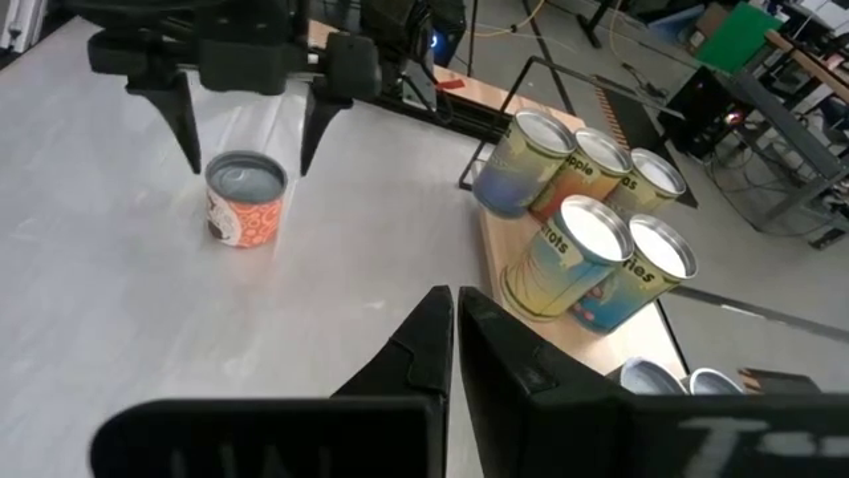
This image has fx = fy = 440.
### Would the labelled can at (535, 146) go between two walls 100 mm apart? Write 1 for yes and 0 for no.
1

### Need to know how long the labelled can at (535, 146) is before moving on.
113 mm

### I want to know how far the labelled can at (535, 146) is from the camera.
407 mm

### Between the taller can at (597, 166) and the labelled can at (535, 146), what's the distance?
69 mm

